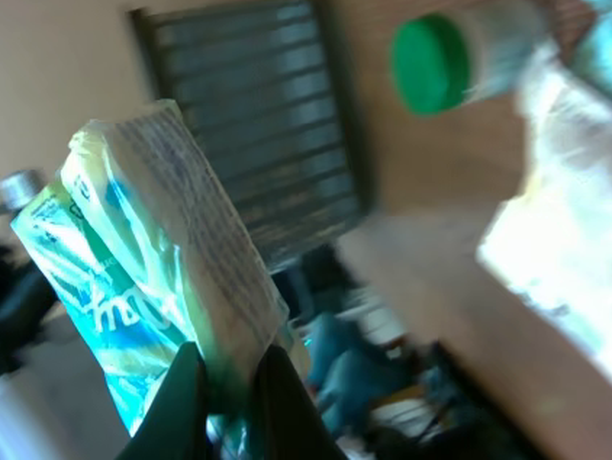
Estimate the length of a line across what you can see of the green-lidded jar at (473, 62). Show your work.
Physical size ≈ 5.9 cm
Edge pixels: (458, 11), (484, 97)
Apparent size = √((484 - 458)² + (97 - 11)²) = 90 px
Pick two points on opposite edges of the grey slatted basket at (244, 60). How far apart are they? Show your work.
Physical size ≈ 35.1 cm
Edge pixels: (228, 5), (305, 251)
Apparent size = √((305 - 228)² + (251 - 5)²) = 258 px
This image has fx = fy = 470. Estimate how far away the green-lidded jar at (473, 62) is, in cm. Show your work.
Distance from the camera = focal length × physical size / apparent size = 470 × 5.9 / 90 = 30.8 cm
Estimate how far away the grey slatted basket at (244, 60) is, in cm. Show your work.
Distance from the camera = focal length × physical size / apparent size = 470 × 35.1 / 258 = 63.9 cm
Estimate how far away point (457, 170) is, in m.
0.467
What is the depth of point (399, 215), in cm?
64.2
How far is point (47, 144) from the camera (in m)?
1.054
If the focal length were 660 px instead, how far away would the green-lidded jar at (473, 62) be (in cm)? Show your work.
Distance from the camera = focal length × physical size / apparent size = 660 × 5.9 / 90 = 43.3 cm
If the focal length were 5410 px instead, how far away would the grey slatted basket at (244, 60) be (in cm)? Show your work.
Distance from the camera = focal length × physical size / apparent size = 5410 × 35.1 / 258 = 736.0 cm
